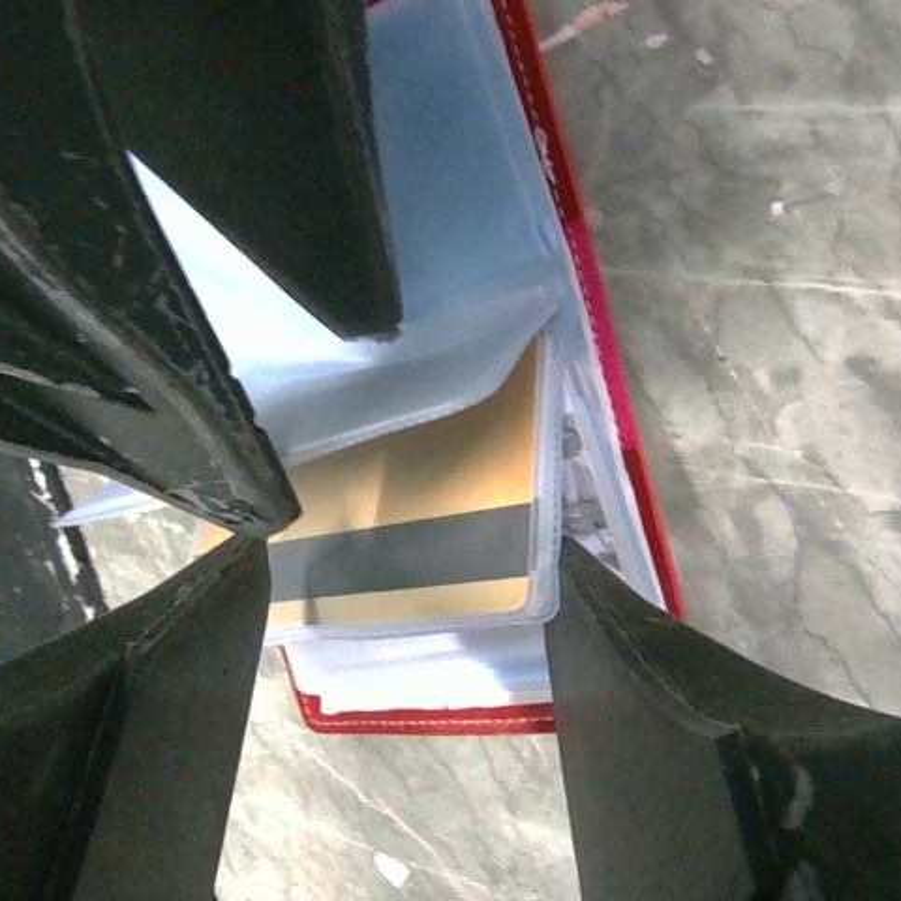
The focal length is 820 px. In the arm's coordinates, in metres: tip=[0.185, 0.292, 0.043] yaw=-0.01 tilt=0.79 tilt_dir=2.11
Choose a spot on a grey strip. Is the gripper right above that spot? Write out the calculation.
Grey strip: at (460, 549)
Going straight down, the gripper lands at: (401, 548)
Gap right in the image: about 0.015 m
Gap up in the image: about 0.004 m
Image right, in the arm's axes = (cos(yaw), sin(yaw)) = (cos(-0.01), sin(-0.01)) = (1.000, -0.010)
Image up, in the arm's axes = (-sin(yaw), cos(yaw)) = (0.010, 1.000)
Move = gap right * image right + gap up * image up = 0.015 * (1.000, -0.010) + 0.004 * (0.010, 1.000) = (0.015, 0.004) m
New position = tip + move = (0.185, 0.292) + (0.015, 0.004) = (0.200, 0.296) m
Distance to move = sqrt(0.015^2 + 0.004^2) = 0.016 m
Lined up (within 0.02 m)? 0.016 < 0.02, so yes
